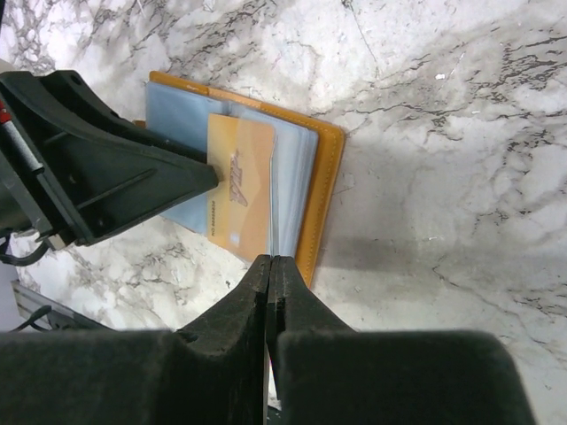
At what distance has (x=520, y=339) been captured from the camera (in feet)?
0.513

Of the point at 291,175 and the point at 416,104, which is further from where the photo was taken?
the point at 291,175

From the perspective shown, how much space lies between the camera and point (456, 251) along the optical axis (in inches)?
6.56

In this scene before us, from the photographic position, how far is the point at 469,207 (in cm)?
15.9

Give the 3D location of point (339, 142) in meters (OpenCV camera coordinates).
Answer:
(0.028, -0.035, 0.191)

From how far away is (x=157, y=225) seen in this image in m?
0.330

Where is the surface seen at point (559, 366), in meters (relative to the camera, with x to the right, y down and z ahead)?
(0.110, 0.062, 0.149)

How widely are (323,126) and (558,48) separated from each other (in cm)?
10.0

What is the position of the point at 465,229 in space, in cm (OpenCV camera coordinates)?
(7.8, 0.7, 16.2)

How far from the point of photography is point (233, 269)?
27.4 cm

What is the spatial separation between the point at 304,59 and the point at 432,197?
0.095m

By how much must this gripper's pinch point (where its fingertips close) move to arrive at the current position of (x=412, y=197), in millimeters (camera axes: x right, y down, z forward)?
(62, -26, 26)

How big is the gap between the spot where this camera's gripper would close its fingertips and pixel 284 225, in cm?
6.7

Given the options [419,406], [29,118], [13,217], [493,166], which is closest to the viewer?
[419,406]

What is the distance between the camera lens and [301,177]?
7.93 inches

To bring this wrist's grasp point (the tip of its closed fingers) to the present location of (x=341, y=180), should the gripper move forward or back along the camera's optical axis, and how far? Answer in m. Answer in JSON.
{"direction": "forward", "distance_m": 0.049}

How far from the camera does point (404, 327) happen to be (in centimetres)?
19.2

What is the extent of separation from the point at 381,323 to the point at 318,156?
9.4 cm

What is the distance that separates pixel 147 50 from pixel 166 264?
172mm

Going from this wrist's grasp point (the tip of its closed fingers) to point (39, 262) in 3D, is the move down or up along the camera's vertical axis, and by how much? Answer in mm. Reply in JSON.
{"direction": "down", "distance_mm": 57}

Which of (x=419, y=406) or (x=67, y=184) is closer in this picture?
(x=419, y=406)

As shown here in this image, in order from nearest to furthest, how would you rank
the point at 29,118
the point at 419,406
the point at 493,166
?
the point at 419,406 → the point at 493,166 → the point at 29,118

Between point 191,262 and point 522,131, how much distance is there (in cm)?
24.2

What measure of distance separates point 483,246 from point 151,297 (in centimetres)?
30.2

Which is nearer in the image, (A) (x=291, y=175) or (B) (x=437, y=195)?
(B) (x=437, y=195)

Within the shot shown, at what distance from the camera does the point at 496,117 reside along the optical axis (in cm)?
14.5

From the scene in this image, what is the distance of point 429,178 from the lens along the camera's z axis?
16.8 cm
